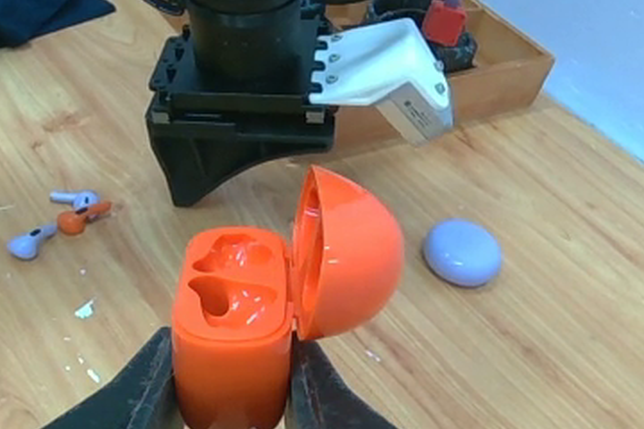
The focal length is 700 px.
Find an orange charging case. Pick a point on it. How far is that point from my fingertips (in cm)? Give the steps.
Where the fingertips would meet: at (236, 348), depth: about 14.9 cm
Orange charging case: at (254, 288), depth: about 12.5 cm
Forward = object depth - fingertip depth = 12.5 - 14.9 = -2.4 cm
Right of the fingertips: about 0.4 cm
Down from the fingertips: about -1.4 cm
Total distance = sqrt(forward^2 + right^2 + down^2) = sqrt((-2.4)^2 + 0.4^2 + (-1.4)^2) = 2.8 cm
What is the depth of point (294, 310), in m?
0.12
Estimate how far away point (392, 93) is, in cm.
34.9
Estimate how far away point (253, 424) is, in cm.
11.8
